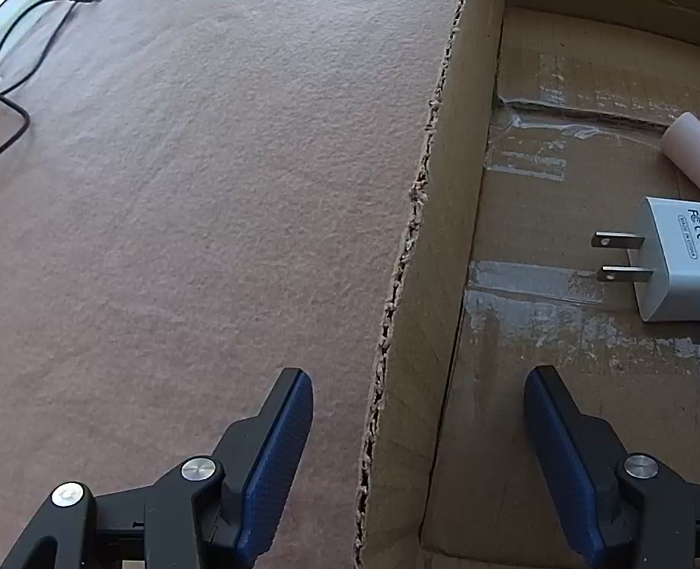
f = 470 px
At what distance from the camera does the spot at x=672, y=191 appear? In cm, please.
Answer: 13.9 centimeters.
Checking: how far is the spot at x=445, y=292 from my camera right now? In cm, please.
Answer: 11.2 centimeters.
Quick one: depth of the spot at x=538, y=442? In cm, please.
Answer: 10.2 centimeters.
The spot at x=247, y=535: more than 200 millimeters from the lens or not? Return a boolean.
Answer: False
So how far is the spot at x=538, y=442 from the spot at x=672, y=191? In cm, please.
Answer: 10.9 centimeters.
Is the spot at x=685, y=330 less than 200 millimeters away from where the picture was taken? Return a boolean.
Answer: True
